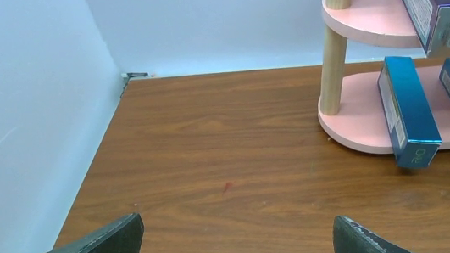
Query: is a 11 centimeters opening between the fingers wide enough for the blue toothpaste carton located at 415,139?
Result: yes
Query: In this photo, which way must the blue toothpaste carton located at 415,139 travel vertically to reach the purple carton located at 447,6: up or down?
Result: up
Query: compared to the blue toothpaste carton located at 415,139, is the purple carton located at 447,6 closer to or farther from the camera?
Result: closer
